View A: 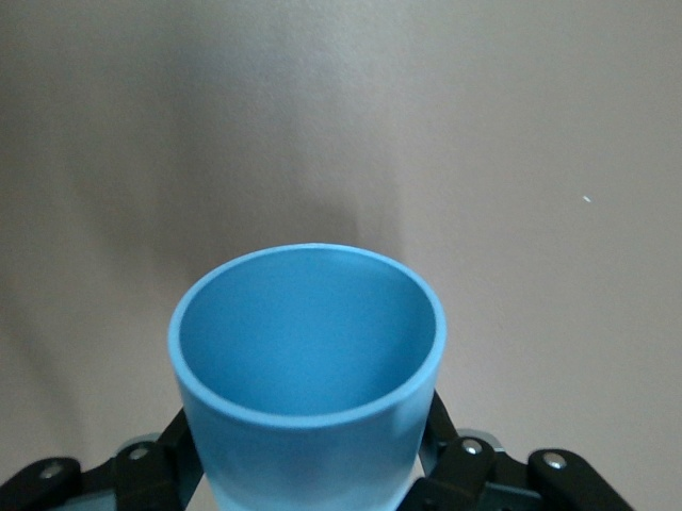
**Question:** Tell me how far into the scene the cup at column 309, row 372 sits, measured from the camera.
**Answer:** About 17 cm

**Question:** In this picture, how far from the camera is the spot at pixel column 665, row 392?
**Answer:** About 22 cm

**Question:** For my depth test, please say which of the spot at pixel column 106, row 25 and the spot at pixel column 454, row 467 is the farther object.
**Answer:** The spot at pixel column 106, row 25

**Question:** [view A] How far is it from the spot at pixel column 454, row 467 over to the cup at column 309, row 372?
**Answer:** About 7 cm

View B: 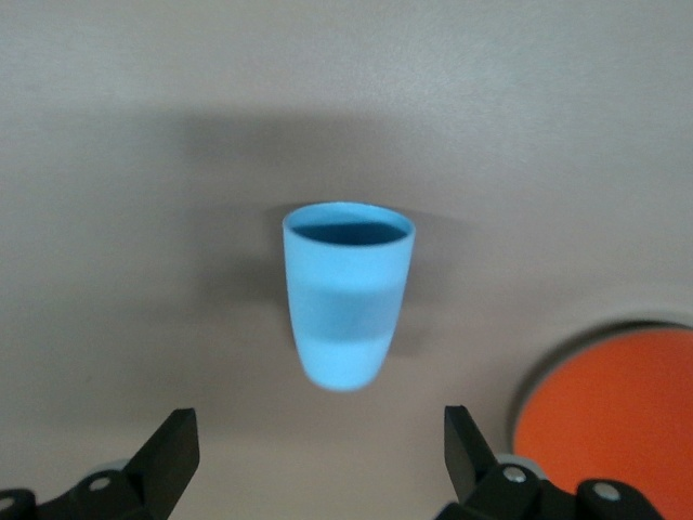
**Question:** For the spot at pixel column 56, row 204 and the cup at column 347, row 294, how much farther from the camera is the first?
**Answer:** About 6 cm

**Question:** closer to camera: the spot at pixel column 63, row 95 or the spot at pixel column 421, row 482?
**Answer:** The spot at pixel column 63, row 95

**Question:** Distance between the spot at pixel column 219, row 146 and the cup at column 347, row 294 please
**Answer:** About 13 cm

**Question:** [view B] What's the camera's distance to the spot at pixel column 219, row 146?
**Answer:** About 27 cm

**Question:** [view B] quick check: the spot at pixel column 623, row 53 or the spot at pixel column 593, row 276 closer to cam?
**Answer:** The spot at pixel column 623, row 53

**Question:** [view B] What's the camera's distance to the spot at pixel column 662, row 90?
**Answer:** About 24 cm

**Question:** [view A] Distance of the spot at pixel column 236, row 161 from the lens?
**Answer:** About 19 cm

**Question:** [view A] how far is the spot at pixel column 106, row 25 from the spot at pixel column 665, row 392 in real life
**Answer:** About 33 cm

